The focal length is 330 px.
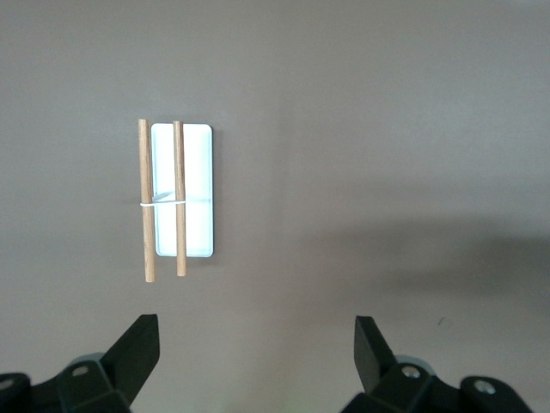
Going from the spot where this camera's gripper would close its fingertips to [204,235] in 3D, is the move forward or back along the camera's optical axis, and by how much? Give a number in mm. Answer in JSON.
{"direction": "forward", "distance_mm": 441}

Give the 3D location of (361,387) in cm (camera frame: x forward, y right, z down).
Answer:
(66.3, 16.8, 35.5)

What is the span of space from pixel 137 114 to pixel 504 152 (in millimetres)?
657

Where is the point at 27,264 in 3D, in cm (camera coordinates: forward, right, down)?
(62.3, -47.3, 10.3)

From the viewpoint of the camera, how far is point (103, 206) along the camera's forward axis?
0.607 m

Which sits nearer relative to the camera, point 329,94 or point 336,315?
point 329,94

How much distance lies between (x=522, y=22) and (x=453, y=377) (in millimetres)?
661

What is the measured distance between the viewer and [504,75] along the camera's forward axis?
1.878 feet

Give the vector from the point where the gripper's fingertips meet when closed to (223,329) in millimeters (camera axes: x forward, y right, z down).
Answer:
(480, -96, 170)

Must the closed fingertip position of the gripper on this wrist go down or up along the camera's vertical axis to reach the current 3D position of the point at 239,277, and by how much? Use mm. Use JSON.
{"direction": "down", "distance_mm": 64}

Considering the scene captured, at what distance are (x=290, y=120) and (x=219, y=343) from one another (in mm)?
443

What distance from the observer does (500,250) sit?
620 mm

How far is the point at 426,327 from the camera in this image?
64.4cm

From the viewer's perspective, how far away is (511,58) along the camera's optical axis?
1.864 ft

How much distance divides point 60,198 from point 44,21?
0.300 m

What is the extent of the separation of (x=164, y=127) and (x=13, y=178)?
296 millimetres

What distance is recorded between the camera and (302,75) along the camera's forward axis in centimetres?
57.2

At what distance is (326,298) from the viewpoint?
0.635m

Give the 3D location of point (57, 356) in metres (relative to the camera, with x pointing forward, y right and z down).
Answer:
(0.652, -0.436, 0.289)

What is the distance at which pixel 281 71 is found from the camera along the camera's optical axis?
22.49 inches

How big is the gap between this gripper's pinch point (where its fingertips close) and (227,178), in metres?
0.458

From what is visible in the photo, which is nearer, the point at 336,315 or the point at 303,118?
the point at 303,118

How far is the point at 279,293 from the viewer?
633 millimetres

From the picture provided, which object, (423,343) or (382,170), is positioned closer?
(382,170)

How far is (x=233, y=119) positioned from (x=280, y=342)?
430 millimetres
